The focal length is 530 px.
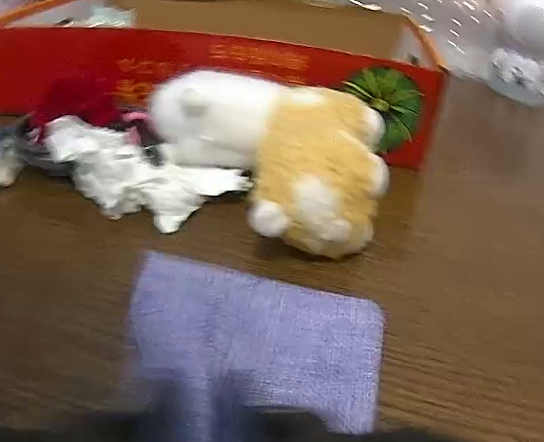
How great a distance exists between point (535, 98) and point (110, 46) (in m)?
0.49

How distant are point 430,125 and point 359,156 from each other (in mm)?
119

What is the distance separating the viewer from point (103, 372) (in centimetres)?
17.2

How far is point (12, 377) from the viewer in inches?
6.42

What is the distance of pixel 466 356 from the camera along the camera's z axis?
0.657 feet

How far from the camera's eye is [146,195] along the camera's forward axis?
0.835 feet

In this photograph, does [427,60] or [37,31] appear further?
[427,60]

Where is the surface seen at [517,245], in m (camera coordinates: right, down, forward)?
(0.141, 0.012, 0.279)

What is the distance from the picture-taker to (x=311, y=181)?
216 millimetres

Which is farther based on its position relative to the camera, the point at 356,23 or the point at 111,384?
the point at 356,23

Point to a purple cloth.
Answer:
(255,340)

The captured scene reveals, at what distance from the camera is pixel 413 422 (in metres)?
0.17

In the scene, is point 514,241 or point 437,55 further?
point 437,55

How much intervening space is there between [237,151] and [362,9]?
308 mm

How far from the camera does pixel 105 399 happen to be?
162 mm

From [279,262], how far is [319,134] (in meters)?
0.06

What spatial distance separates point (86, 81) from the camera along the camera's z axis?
0.29 meters

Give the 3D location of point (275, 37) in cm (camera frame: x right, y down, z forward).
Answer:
(0.7, -18.7, 51.8)
